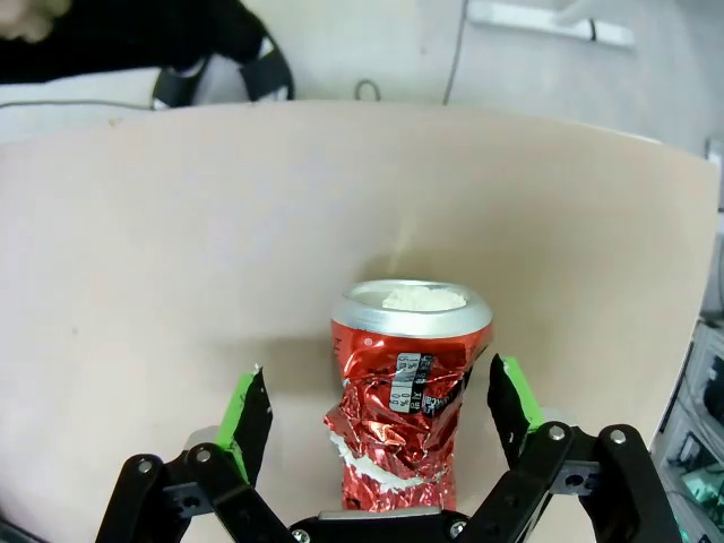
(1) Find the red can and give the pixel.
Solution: (406, 396)
